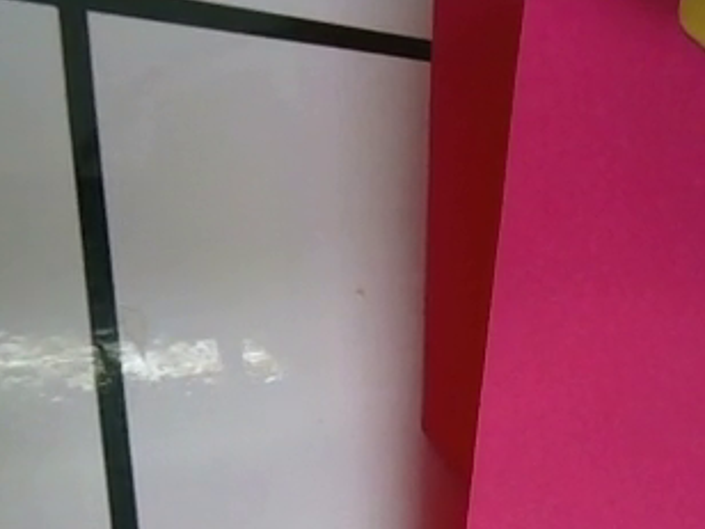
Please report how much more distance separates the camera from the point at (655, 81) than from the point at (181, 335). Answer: about 26 mm
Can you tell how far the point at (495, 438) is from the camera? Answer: about 150 mm
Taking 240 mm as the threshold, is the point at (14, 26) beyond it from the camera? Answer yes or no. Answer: no
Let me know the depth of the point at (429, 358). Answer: about 165 mm
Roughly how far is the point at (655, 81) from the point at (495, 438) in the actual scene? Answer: about 71 mm
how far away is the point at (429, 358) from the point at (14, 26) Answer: about 84 mm
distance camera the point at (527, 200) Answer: about 149 mm
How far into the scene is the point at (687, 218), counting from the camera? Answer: about 172 mm
